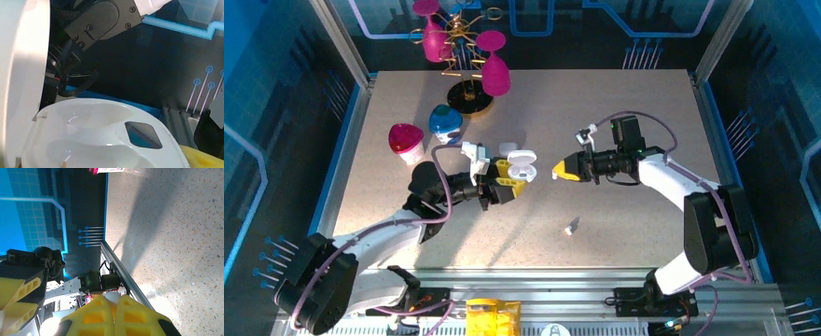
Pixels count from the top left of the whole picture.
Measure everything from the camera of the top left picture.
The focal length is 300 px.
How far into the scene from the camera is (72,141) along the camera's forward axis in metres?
0.070

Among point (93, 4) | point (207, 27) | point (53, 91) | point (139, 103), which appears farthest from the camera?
point (139, 103)

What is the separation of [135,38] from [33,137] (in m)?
0.662

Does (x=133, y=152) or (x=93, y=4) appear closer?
(x=133, y=152)

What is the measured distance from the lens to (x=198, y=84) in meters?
0.757

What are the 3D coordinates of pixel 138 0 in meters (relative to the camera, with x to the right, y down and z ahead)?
(0.026, -0.083, 0.297)

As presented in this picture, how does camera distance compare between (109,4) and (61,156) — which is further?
(109,4)

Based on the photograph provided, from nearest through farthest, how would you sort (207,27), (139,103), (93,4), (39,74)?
(39,74) → (93,4) → (207,27) → (139,103)

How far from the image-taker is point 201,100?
2.532ft

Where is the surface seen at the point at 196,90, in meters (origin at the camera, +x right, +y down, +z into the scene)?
(0.209, 0.014, 0.763)

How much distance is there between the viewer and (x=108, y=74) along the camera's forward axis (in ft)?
2.496

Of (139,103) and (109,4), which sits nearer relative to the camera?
(109,4)

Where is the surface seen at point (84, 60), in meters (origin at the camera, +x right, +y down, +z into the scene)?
(-0.068, -0.059, 0.751)

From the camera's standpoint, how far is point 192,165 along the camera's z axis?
77 mm

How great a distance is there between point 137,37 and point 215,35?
0.594 feet

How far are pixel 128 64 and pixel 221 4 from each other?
255 millimetres

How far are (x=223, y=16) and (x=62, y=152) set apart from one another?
0.699 m

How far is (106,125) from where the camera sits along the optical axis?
83 mm

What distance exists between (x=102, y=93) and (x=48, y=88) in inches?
21.63

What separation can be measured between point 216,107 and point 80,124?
0.386m

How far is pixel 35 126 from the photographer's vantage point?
0.263 feet

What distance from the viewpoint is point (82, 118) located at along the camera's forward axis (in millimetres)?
86

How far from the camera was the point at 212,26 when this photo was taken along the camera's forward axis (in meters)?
0.701
